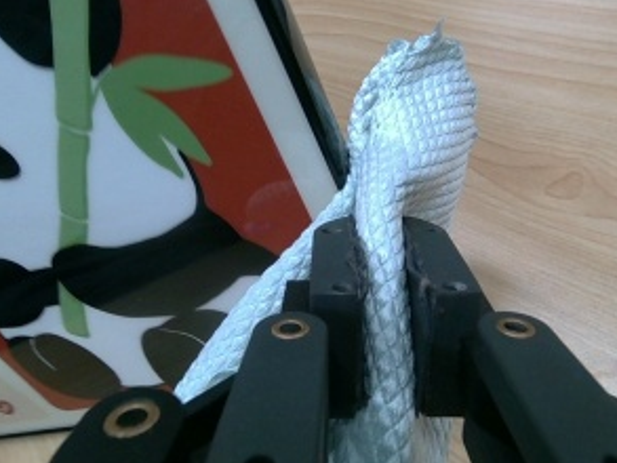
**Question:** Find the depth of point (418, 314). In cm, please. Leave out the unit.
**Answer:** 8.1

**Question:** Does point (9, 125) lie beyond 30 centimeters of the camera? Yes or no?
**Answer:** No

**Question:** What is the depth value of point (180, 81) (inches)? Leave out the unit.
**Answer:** 3.9

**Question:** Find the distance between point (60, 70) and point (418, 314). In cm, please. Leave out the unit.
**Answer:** 9.1

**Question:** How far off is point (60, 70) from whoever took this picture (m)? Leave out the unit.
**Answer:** 0.102

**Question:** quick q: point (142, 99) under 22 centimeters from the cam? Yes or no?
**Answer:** Yes

